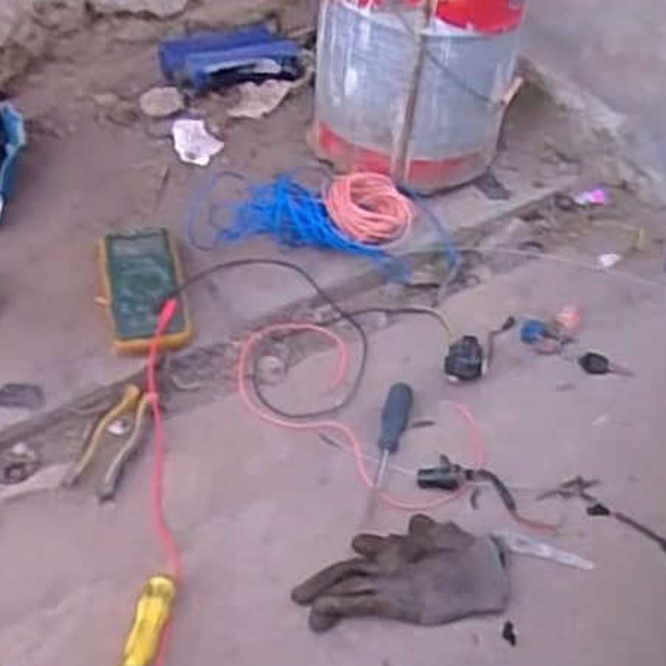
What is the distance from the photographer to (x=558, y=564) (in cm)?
92.9

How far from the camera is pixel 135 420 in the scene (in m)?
1.057

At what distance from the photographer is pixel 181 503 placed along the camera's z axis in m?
1.007

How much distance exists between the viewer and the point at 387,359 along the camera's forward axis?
1139mm

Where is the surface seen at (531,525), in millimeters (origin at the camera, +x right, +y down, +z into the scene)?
(205, 199, 956)

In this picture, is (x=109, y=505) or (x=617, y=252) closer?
(x=109, y=505)

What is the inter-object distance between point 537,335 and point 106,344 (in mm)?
536

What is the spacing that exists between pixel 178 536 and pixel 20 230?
59.8 centimetres

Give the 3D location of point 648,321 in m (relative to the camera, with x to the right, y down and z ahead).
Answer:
(0.401, -0.015, 1.163)

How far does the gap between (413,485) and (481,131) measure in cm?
55.3

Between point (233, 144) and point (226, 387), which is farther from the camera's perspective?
point (233, 144)

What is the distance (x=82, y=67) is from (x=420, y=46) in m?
0.655

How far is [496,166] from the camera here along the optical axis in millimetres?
1424

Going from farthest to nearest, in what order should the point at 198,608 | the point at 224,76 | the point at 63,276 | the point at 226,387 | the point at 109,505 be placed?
the point at 224,76
the point at 63,276
the point at 226,387
the point at 109,505
the point at 198,608

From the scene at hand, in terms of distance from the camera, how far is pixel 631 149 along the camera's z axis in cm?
142.3

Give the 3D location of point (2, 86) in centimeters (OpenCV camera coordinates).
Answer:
(-52.0, -38.8, 147.6)

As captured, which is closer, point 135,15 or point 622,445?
point 622,445

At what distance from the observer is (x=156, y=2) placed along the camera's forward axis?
5.287 feet

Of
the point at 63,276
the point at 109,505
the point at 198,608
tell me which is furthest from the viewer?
the point at 63,276

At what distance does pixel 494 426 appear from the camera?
103.5 centimetres

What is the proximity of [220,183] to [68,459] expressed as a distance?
47.4cm

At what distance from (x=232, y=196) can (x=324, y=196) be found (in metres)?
0.128

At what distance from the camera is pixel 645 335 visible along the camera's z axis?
3.724 feet
